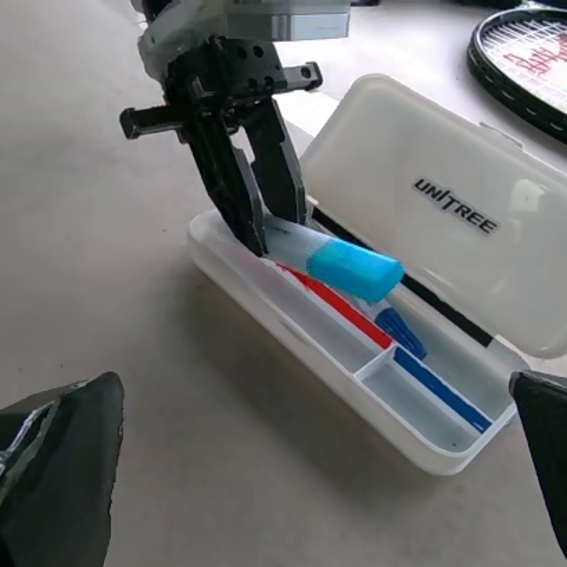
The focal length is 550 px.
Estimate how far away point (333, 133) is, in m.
0.34
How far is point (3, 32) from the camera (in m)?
0.47
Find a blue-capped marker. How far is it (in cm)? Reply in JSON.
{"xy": [365, 273], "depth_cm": 24.9}
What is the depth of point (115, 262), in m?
0.32
